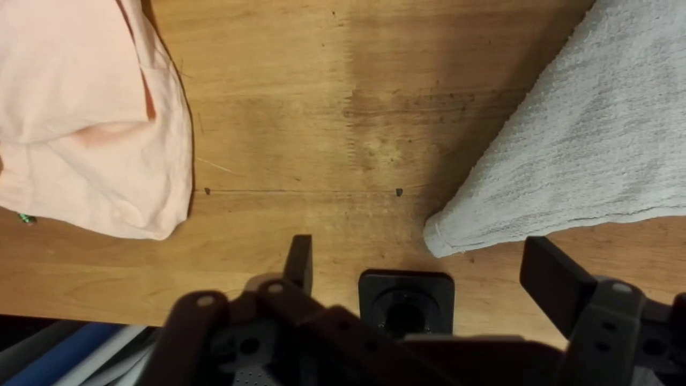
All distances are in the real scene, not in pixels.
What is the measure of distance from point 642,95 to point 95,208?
0.400 meters

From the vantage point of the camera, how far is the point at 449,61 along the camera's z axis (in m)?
0.243

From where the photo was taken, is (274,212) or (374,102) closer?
(374,102)

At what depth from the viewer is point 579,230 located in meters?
0.272

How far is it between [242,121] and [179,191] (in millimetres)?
74

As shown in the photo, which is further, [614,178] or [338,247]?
[338,247]

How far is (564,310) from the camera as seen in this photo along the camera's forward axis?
0.131 metres

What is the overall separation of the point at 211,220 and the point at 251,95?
0.112 metres

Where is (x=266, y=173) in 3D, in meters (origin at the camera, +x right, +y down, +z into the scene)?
(-0.059, -0.016, 0.297)

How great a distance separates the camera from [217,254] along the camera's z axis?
1.108 feet

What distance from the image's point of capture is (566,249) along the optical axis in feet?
0.916

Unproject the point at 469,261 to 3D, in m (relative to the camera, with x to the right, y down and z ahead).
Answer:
(0.094, 0.050, 0.297)

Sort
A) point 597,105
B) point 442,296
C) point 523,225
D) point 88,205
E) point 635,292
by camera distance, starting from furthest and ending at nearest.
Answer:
1. point 88,205
2. point 442,296
3. point 523,225
4. point 597,105
5. point 635,292

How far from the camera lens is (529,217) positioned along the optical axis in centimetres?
26.7

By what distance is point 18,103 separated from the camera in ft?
0.897

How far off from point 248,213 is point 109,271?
16.8 cm

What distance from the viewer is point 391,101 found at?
25.9 cm

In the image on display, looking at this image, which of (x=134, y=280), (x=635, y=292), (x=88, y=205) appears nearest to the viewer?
(x=635, y=292)

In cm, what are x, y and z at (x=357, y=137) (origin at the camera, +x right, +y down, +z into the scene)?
(0.9, -4.0, 27.3)

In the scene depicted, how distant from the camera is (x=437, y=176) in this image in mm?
274

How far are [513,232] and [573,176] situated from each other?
0.053 metres

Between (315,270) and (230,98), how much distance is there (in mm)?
150

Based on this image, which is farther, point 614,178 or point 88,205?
point 88,205
